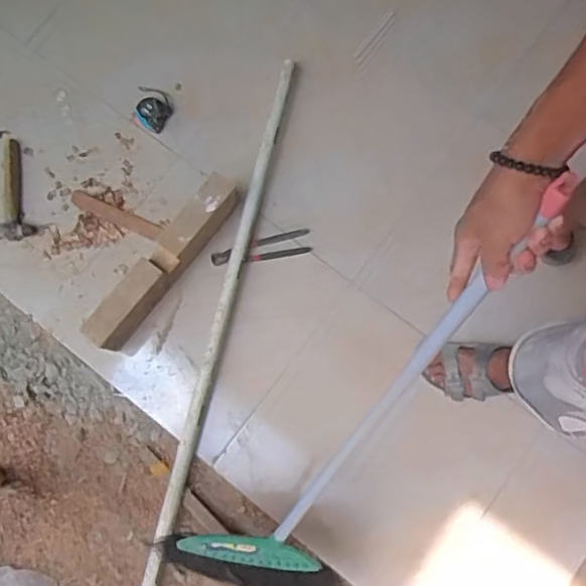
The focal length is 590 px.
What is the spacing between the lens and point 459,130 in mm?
1278

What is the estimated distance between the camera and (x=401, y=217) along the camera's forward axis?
1259mm

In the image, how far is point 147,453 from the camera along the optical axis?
1.208 metres

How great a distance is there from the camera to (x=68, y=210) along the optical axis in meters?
1.297

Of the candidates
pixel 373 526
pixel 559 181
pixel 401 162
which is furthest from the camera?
pixel 401 162

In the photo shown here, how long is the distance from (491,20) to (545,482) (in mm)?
988

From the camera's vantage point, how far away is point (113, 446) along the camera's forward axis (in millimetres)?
1230

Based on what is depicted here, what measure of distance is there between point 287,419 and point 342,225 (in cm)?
42.4

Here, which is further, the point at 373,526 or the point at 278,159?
the point at 278,159

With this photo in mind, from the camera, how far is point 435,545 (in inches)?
45.06

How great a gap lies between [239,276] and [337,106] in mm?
441

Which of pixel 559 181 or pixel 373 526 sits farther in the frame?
pixel 373 526

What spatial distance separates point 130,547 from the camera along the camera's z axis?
1174 millimetres

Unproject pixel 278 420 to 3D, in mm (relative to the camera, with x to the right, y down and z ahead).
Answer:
(-30, 261, 1216)

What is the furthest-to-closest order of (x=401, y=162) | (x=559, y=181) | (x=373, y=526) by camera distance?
(x=401, y=162)
(x=373, y=526)
(x=559, y=181)

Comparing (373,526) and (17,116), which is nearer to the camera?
(373,526)

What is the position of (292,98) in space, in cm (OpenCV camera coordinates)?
(-0.1, -42.6, 129.9)

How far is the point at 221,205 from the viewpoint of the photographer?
1.182 meters

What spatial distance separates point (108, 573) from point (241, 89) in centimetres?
103.1

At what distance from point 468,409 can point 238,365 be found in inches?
18.37

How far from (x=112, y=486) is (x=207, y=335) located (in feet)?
1.179

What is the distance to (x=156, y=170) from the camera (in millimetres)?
1311

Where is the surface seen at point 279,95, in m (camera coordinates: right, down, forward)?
(-0.029, -0.426, 1.281)
